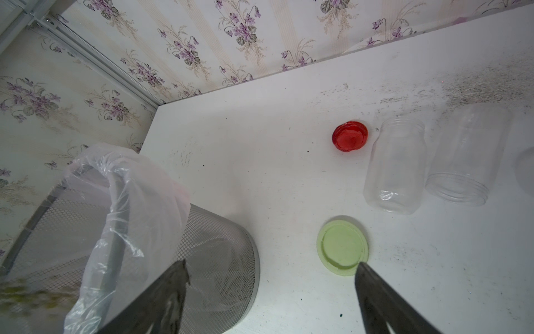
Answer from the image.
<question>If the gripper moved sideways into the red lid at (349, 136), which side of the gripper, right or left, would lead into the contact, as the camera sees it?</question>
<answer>right</answer>
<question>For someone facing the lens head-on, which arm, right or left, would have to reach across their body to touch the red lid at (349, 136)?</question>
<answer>right</answer>
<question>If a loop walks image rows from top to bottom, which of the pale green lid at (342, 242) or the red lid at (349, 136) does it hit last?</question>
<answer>the pale green lid</answer>
